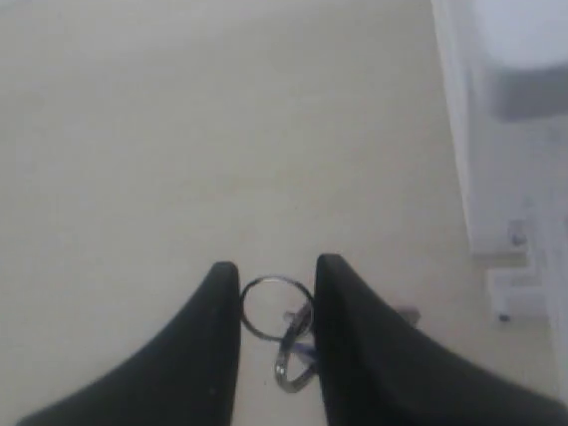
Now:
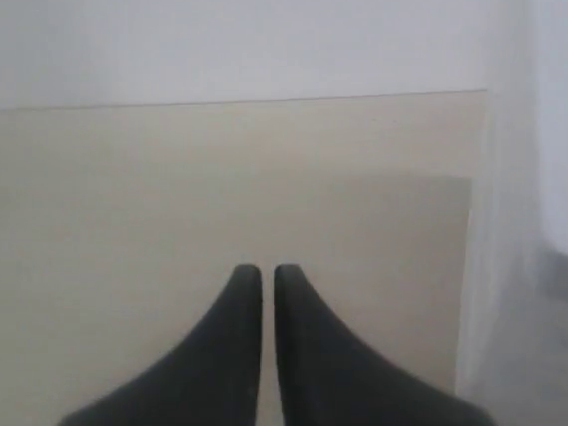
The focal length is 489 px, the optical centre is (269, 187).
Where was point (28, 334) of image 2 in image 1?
[55, 231]
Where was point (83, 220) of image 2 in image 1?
[68, 119]
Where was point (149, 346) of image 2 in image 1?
[163, 211]
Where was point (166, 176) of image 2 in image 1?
[132, 51]
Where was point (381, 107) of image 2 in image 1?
out of view
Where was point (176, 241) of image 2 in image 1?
[160, 113]
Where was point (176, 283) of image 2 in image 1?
[171, 151]
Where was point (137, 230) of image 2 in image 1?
[120, 113]
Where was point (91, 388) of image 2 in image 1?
[123, 259]
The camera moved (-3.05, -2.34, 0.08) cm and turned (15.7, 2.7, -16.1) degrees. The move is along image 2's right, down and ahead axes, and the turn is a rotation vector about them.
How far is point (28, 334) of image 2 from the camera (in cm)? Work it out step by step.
Same point in image 1: (55, 231)
Lens distortion: small
Without the rotation = (55, 231) rotated by (-15.7, -2.7, 16.1) degrees = (-8, 303)
Disparity in x = -8 - 28 = -36 px
Pixels from centre = -8 - 269 = -277 px
Depth = (focal length * move right - pixels from centre * move ahead) / disparity = (489 * (-3.05) - (-277) * 0.08) / (-36) = (-1491.45 - (-22.16)) / (-36) = -1469.29 / (-36) = 40.8 cm
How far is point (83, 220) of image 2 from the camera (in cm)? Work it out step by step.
Same point in image 1: (68, 119)
Lens distortion: small
Without the rotation = (68, 119) rotated by (-15.7, -2.7, 16.1) degrees = (52, 195)
Disparity in x = 52 - 83 = -31 px
Pixels from centre = 52 - 269 = -217 px
Depth = (focal length * move right - pixels from centre * move ahead) / disparity = (489 * (-3.05) - (-217) * 0.08) / (-31) = (-1491.45 - (-17.36)) / (-31) = -1474.09 / (-31) = 47.6 cm
